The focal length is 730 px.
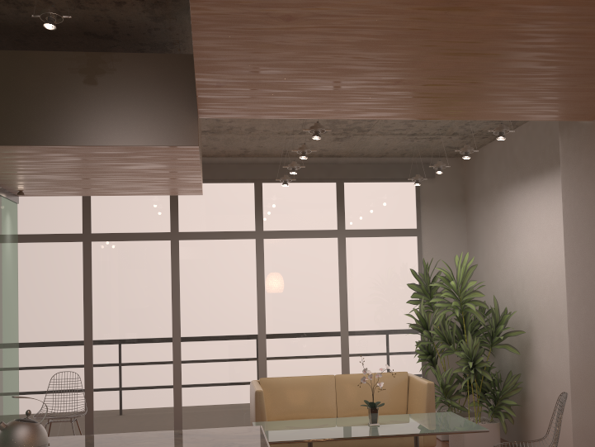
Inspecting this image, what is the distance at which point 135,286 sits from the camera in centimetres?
870

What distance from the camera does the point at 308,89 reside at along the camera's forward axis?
3.96 meters

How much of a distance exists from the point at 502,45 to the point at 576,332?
2.53m

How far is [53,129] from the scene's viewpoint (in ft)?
14.5

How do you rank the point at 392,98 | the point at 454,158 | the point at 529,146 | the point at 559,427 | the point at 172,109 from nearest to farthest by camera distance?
1. the point at 392,98
2. the point at 172,109
3. the point at 559,427
4. the point at 529,146
5. the point at 454,158

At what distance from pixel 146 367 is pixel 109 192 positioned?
2991mm

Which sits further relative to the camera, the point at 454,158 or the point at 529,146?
the point at 454,158

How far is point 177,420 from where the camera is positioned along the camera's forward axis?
28.2 feet

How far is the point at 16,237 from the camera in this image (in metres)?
6.35

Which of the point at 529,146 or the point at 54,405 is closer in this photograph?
the point at 529,146

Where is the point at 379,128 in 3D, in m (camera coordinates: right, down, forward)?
(0.85, -0.98, 7.61)

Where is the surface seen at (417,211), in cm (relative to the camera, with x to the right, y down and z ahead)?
(151, -14, 919)

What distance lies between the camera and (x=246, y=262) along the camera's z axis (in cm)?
888

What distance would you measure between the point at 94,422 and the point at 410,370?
385 cm

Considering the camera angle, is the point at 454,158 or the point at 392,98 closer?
the point at 392,98

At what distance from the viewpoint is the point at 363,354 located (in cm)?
894

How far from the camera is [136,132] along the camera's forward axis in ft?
14.7

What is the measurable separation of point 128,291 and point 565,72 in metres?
6.19

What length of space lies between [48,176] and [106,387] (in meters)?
3.84

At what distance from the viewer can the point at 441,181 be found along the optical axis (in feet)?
30.5

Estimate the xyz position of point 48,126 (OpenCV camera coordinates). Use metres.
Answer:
(-1.48, -0.57, 4.42)

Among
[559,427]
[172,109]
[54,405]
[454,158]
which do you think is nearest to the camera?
[172,109]

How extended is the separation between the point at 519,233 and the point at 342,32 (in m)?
5.11
